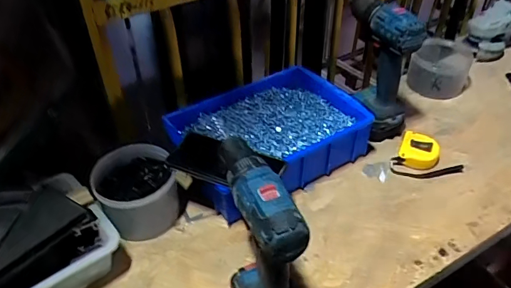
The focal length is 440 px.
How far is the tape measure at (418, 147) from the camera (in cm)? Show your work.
Endpoints: (400, 145), (439, 159)
True span ≈ 7.1 cm
Span in the image = √((439 - 400)² + (159 - 145)²) = 41 px
Distance = focal length × true span / span in the image = 440 × 7.1 / 41 = 76.2 cm
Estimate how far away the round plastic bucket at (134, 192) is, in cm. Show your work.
Endpoints: (134, 143), (134, 241)
True span ≈ 14.5 cm
Span in the image = 241 - 143 = 98 px
Distance = focal length × true span / span in the image = 440 × 14.5 / 98 = 65.1 cm
